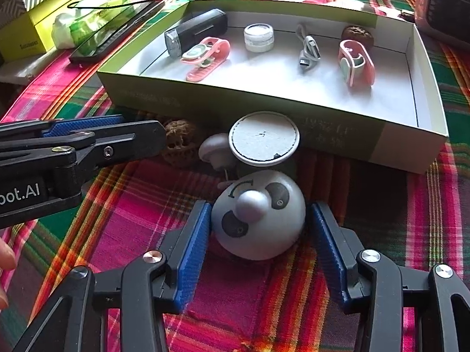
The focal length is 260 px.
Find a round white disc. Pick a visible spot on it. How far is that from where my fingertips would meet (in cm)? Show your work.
Where the fingertips would meet: at (260, 213), depth ≈ 12.9 cm
Round white disc: at (264, 138), depth ≈ 12.2 cm
Forward = object depth - fingertip depth = 12.2 - 12.9 = -0.7 cm
Right of the fingertips ≈ 0.2 cm
Down from the fingertips ≈ -3.8 cm
Distance = √(forward² + right² + down²) = √((-0.7)² + 0.2² + (-3.8)²) = 3.9 cm
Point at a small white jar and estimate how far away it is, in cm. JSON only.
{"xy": [259, 37], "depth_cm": 21.2}
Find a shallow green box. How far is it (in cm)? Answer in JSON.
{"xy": [344, 138], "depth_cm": 13.2}
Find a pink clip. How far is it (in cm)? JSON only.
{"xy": [206, 56], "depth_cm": 19.7}
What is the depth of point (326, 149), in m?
0.144
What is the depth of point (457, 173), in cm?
13.1
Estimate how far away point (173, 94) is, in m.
0.156
